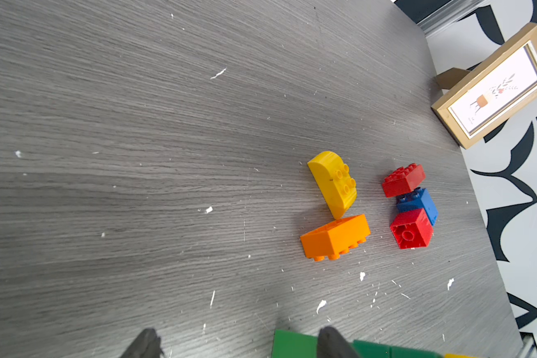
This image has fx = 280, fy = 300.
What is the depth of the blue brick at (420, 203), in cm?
37.3
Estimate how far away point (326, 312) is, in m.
0.246
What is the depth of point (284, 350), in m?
0.193
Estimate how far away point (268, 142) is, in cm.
25.8
